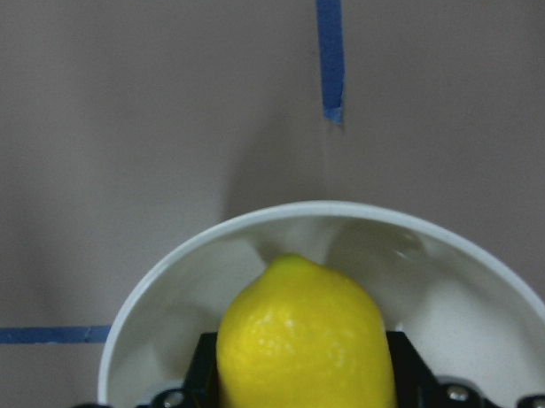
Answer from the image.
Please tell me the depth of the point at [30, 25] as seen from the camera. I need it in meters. about 0.184 m
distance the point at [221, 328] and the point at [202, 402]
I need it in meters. about 0.025 m
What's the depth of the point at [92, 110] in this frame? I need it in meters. about 0.189 m
